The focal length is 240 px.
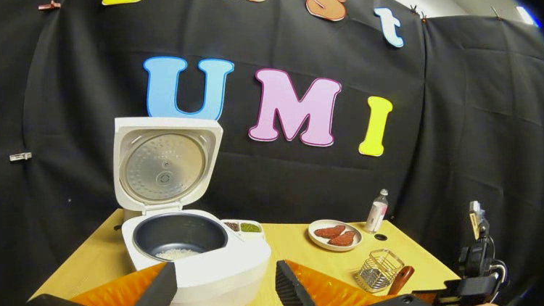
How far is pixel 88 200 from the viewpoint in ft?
2.175

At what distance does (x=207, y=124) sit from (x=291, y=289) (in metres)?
0.416

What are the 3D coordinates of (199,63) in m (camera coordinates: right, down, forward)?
(-0.237, -0.358, 0.726)

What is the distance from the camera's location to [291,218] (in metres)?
0.925

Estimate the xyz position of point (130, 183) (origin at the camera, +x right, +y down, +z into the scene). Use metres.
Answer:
(-0.288, 0.071, 0.408)

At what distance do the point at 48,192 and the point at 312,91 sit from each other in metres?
1.143

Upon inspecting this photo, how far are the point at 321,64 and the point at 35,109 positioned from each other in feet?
3.767

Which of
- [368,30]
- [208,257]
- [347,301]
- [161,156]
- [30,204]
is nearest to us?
[347,301]

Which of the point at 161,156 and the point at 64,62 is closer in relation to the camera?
the point at 161,156

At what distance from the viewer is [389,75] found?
36.58 inches

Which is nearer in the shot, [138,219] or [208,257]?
[208,257]

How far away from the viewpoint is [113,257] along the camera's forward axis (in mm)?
442

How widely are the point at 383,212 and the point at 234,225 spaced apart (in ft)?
1.885

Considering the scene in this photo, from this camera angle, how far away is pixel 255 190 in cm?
86.5

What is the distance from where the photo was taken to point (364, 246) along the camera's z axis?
0.712m

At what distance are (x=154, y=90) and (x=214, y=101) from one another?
214 mm

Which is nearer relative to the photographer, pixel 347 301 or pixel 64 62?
pixel 347 301

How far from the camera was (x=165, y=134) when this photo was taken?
0.410m

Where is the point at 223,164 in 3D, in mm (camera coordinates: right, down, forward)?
(-174, 46, 813)

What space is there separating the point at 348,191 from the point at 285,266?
88.9cm

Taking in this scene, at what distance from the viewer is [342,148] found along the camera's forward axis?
36.25 inches

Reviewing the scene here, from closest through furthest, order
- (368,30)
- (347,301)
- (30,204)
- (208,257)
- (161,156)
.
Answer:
(347,301) < (208,257) < (161,156) < (30,204) < (368,30)

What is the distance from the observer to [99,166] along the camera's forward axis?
66.4cm
